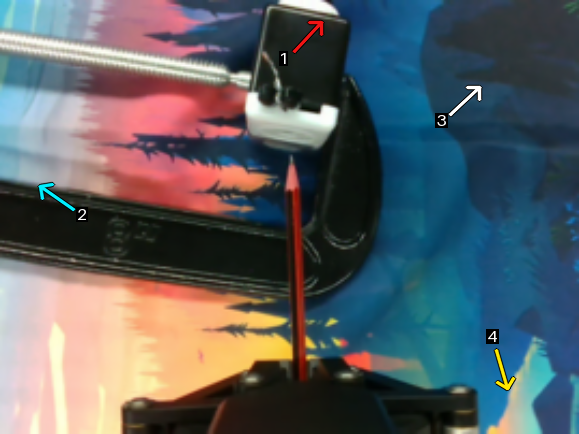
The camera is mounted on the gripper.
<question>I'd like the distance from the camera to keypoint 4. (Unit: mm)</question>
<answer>344mm</answer>
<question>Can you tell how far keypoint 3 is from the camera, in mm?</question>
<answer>350mm</answer>
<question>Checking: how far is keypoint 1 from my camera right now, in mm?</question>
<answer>271mm</answer>
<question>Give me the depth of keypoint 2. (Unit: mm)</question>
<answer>331mm</answer>
